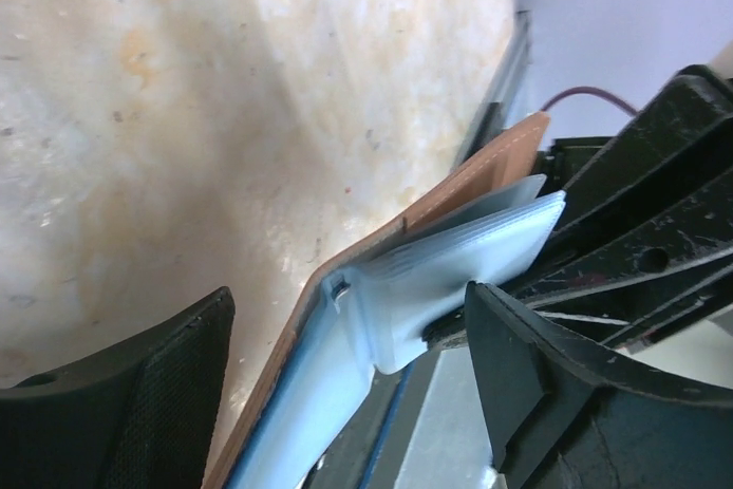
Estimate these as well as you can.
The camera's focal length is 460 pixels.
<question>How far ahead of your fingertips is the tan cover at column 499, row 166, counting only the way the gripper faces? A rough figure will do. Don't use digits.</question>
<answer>two centimetres</answer>
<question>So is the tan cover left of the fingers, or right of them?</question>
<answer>right</answer>
